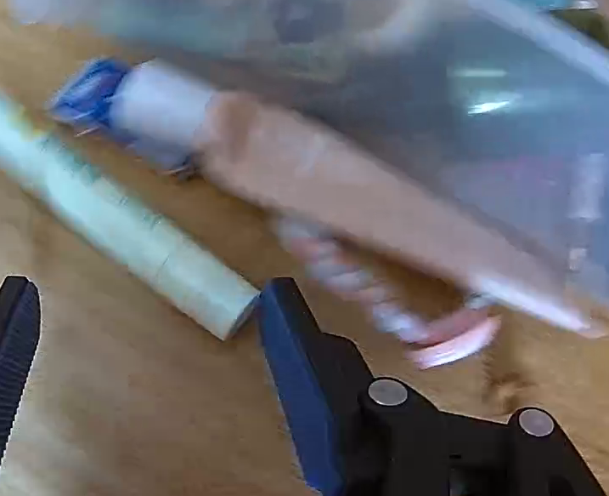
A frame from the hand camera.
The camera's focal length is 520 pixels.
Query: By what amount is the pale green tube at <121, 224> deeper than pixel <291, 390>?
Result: My estimate is 2.9 cm.
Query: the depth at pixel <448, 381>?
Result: Looks like 13.6 cm.
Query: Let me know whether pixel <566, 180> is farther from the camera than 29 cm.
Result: nope
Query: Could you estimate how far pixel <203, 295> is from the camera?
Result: 12.5 cm or so.
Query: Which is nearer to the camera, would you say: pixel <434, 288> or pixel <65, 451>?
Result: Pixel <65, 451>, it seems.
